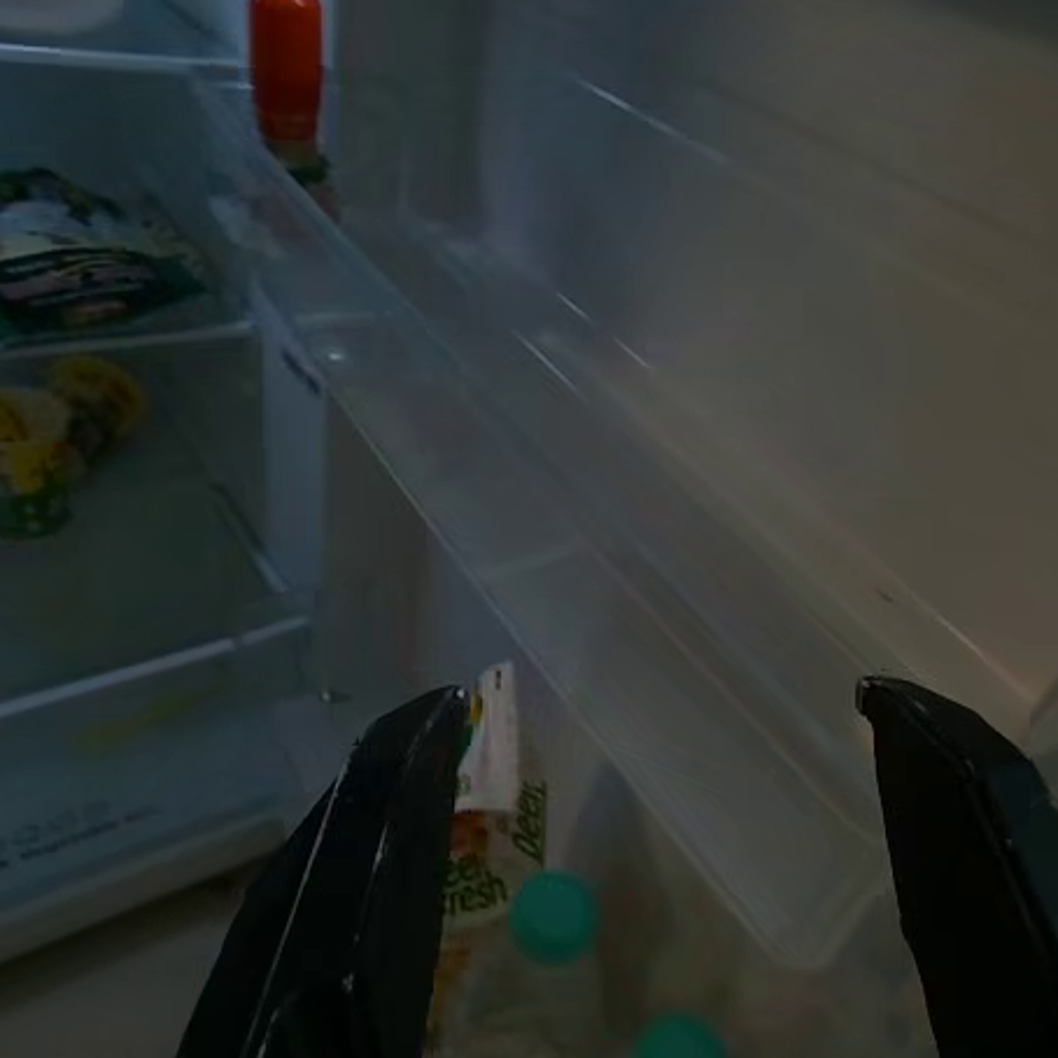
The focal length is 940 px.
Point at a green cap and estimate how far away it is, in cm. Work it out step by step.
Location: (553, 914)
Edges: (553, 872), (553, 963)
Apparent size = 963 − 872 = 91 px
Real size ≈ 2.6 cm
Distance from the camera = focal length × real size ÷ apparent size = 940 × 2.6 ÷ 91 = 26.9 cm
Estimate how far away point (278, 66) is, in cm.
34.3
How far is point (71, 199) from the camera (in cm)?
63.7
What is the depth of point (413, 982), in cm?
8.6
